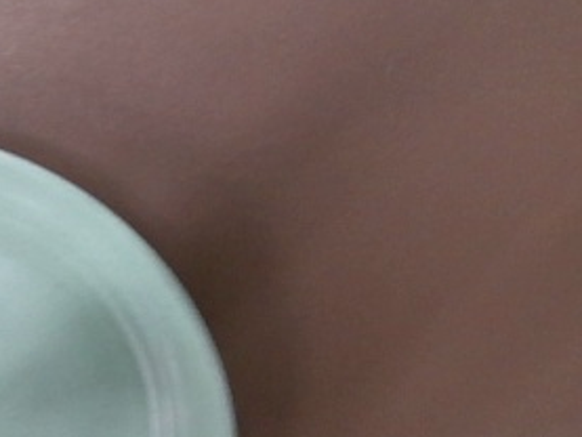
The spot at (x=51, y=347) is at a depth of 9.3 in.
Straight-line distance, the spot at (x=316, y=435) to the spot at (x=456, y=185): 3.6 in.
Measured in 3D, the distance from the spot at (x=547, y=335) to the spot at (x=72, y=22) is 7.3 in.
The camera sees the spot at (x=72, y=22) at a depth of 9.2 in.
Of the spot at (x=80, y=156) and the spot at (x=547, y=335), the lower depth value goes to the spot at (x=80, y=156).
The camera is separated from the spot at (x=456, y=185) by 10.7 in.
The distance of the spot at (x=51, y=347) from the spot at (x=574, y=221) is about 6.9 in.
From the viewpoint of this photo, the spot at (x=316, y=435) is 10.6 in away.
